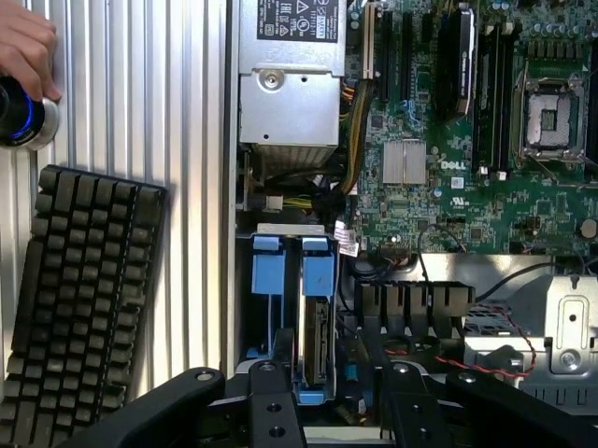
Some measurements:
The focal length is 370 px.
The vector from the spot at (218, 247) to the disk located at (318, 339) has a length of 7 inches.
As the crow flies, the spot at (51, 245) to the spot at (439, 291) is 15 inches.
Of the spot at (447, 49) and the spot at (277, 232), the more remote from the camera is the spot at (447, 49).
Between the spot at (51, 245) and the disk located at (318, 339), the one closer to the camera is the disk located at (318, 339).
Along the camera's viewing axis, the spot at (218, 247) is 16 inches out.
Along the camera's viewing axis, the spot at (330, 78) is 9 inches out.
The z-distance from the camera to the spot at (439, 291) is 12 inches.
